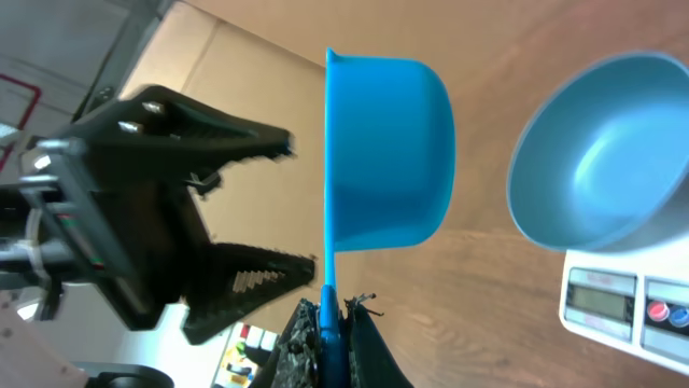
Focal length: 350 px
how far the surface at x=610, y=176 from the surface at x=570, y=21 ~31.7 centimeters
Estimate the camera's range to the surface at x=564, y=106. ~33.8 centimeters
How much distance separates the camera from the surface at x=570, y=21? ~51.7 centimeters
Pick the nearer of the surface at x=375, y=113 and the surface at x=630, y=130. the surface at x=375, y=113
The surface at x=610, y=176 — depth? ~32.8 centimeters
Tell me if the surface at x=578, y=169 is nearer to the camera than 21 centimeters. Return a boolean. false
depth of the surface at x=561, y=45 ~51.5 centimeters
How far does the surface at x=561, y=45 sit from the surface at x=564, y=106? ~24.7 centimeters
